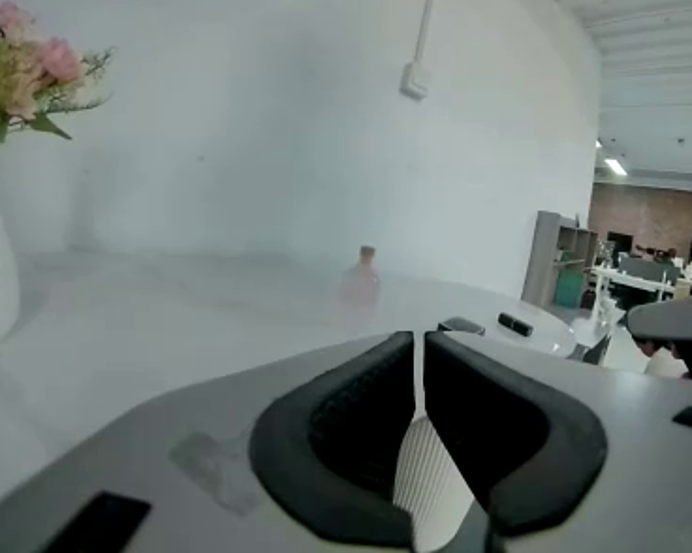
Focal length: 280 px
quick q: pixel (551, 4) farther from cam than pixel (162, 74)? Yes.
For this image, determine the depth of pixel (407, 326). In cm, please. 48.8 cm.
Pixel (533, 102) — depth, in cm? 97.2 cm.
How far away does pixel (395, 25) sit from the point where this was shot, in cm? 60.3 cm.
